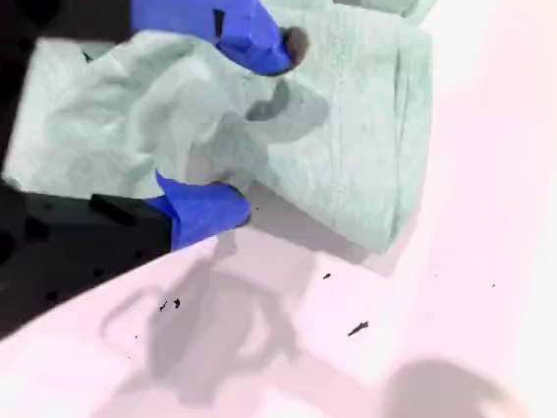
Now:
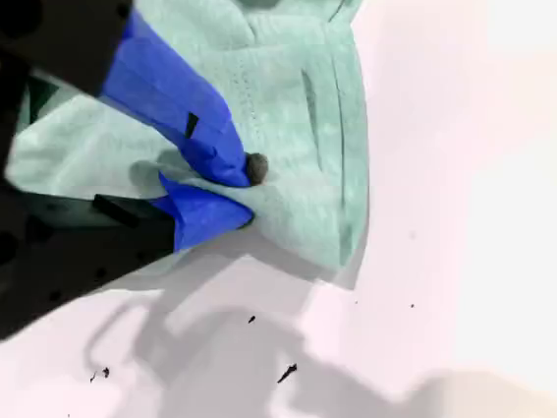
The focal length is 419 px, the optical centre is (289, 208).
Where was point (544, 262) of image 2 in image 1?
out of view
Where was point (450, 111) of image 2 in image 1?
[546, 104]
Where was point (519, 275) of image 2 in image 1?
out of view
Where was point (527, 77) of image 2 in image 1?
out of view
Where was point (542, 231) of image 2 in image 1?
out of view
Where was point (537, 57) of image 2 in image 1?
out of view
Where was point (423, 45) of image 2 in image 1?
[529, 33]
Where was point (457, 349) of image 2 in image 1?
[511, 334]
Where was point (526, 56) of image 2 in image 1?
out of view
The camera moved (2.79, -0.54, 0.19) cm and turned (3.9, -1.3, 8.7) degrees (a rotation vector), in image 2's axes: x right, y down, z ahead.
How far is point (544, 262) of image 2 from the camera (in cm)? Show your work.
Same point in image 1: out of view, so can't triangulate
Depth by eye ≈ 12.0 cm
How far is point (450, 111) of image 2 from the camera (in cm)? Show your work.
Same point in image 1: (546, 104)
Lens distortion: too large to triangulate
Depth by eye ≈ 13.8 cm
